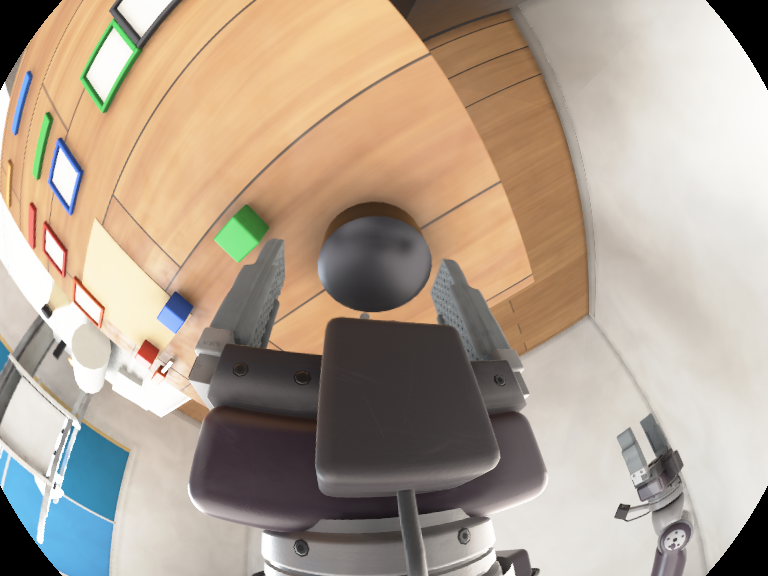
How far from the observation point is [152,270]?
0.693ft

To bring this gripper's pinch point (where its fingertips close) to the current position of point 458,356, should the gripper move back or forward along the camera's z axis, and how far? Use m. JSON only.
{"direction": "back", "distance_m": 0.105}

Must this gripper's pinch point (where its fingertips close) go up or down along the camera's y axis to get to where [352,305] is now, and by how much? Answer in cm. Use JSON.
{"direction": "down", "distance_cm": 2.7}

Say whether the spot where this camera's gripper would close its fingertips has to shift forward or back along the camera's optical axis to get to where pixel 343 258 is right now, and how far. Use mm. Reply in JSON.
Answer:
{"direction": "forward", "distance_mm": 32}

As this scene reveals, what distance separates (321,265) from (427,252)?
0.266 feet

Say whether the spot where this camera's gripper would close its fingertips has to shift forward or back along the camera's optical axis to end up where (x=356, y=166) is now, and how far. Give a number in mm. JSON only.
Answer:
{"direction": "forward", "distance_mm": 24}

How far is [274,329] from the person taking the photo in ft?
0.91

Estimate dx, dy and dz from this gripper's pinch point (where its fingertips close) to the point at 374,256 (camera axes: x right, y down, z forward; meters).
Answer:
(0.006, -0.011, 0.033)

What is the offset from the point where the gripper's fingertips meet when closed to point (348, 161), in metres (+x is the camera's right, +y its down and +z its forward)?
(-0.014, -0.083, 0.021)

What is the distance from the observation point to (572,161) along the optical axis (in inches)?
35.41

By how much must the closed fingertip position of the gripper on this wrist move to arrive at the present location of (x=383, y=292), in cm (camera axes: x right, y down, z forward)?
(1.3, 1.6, 5.4)

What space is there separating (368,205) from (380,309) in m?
0.09

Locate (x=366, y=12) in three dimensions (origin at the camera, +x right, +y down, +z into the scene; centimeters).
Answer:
(-1.2, -19.0, 10.7)

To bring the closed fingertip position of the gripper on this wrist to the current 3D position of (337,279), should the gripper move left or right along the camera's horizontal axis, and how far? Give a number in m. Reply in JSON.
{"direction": "left", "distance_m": 0.023}

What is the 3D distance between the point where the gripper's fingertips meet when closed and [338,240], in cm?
3.7

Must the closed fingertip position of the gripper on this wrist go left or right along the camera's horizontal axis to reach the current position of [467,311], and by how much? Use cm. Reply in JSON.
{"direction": "right", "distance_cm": 5.3}

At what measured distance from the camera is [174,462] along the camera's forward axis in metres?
1.68

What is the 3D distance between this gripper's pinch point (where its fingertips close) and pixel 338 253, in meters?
0.04

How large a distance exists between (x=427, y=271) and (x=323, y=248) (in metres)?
0.08

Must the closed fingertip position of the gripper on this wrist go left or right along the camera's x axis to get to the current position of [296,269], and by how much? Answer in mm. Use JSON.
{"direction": "left", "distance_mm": 68}
